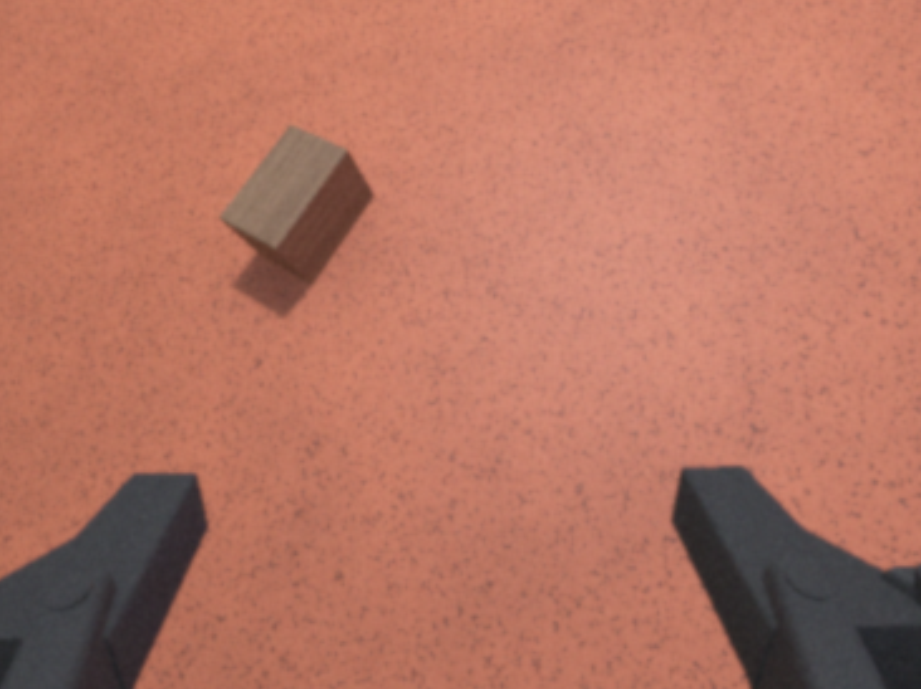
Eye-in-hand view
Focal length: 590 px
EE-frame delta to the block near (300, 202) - Left: 48 mm / up: 11 mm / forward: 130 mm.
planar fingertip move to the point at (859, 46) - Right: 160 mm / up: 61 mm.
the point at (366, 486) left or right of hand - Left.
